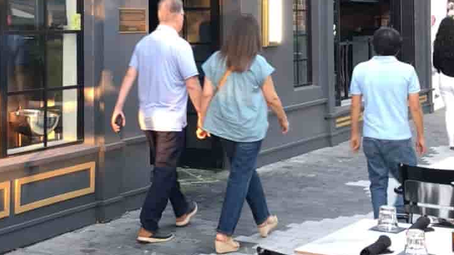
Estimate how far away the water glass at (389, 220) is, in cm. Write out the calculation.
Edges: (388, 205), (388, 232)
True size ~ 13.4 cm
Apparent size = 232 - 205 = 27 px
Focal length ~ 850 px
Distance = focal length * true size / apparent size = 850 * 13.4 / 27 = 421.9 cm
